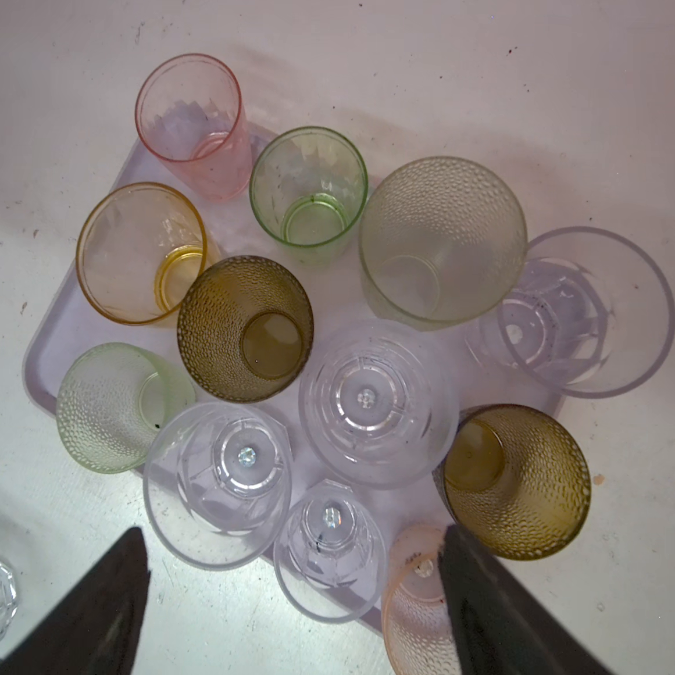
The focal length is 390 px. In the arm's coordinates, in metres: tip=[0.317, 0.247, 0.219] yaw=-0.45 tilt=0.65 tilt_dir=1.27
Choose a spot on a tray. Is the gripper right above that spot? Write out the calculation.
Tray: at (72, 329)
Spot straight below the gripper: (323, 449)
Gap right in the image ≈ -0.216 m
Gap up in the image ≈ 0.088 m
Image right, in the arm's axes = (cos(yaw), sin(yaw)) = (cos(-0.45), sin(-0.45)) = (0.900, -0.435)
Image up, in the arm's axes = (-sin(yaw), cos(yaw)) = (0.435, 0.900)
Move = gap right · image right + gap up · image up = -0.216 · (0.900, -0.435) + 0.088 · (0.435, 0.900) = (-0.156, 0.173) m
New position = tip + move = (0.317, 0.247) + (-0.156, 0.173) = (0.161, 0.420) m
Distance to move = √((-0.156)² + 0.173²) = 0.233 m
Lined up (within 0.02 m)? 0.233 ≥ 0.02, so no
